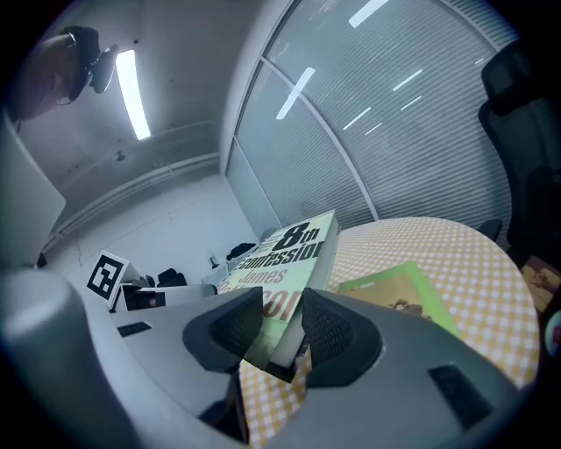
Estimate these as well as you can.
Is the spot at <245, 112> nearer to the point the photo was taken from than the spot at <259, 234>? Answer in JSON. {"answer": true}
In terms of distance to the camera, which is greater: the spot at <229, 124> or the spot at <165, 227>? Answer in JSON. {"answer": "spot at <165, 227>"}
distance from camera to the spot at <254, 188>, in feet? Round it. Answer in JSON. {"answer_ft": 6}
Tell me if the spot at <246, 267> is farther away than the spot at <240, 137>. Answer in JSON. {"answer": false}
what is distance between the spot at <259, 234> and the spot at <246, 267>
Measure in feet. Round it. Answer in JSON. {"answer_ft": 8}
